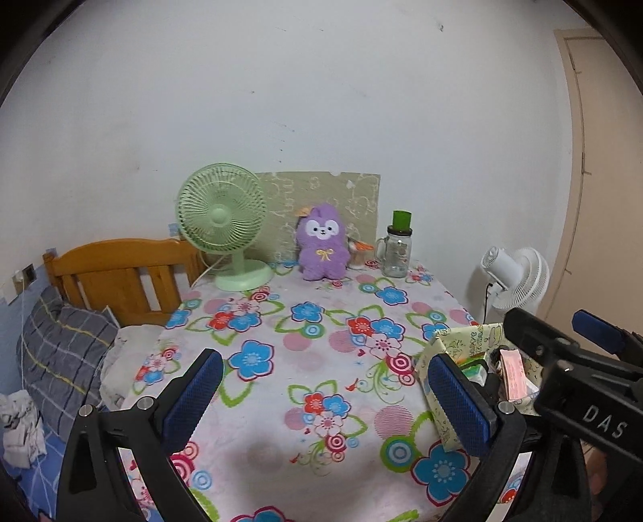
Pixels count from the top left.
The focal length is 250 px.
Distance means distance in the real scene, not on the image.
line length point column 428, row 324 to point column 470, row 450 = 18.3 in.
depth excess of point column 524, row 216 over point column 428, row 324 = 11.4 in.
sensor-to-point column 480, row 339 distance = 13.0 in.
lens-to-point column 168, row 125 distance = 21.1 in.
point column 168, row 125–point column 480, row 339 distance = 37.3 in.
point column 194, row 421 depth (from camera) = 3.0 in.
